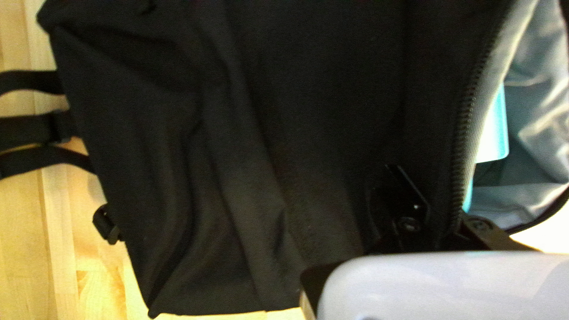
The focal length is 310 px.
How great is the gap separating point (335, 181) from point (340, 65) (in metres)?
0.093

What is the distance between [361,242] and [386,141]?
0.087 m

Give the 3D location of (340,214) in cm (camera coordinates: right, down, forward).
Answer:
(5.0, 4.1, 26.2)

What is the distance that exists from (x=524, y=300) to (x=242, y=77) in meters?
0.230

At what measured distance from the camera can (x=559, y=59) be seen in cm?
22.0

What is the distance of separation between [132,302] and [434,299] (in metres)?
0.394

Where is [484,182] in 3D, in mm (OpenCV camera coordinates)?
(165, 13, 254)

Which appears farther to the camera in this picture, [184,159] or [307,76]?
[184,159]

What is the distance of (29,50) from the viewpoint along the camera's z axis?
0.328 meters

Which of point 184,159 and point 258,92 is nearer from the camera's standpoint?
point 258,92

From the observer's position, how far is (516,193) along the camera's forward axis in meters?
0.240

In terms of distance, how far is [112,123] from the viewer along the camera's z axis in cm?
28.2

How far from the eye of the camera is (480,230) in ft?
0.367

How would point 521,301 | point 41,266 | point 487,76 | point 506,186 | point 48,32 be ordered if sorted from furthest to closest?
point 41,266
point 48,32
point 506,186
point 487,76
point 521,301

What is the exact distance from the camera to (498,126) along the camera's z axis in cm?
23.4

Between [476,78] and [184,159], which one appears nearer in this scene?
[476,78]

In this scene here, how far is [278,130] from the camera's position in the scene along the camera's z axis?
0.846ft

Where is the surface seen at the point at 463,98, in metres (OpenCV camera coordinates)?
(0.064, -0.024, 0.110)

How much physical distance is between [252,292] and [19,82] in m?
0.311

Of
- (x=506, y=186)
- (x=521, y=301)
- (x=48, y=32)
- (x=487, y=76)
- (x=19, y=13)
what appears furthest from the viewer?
(x=19, y=13)

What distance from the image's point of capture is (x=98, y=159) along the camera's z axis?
0.287 meters

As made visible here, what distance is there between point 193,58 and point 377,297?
0.247 meters

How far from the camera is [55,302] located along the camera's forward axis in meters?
0.375
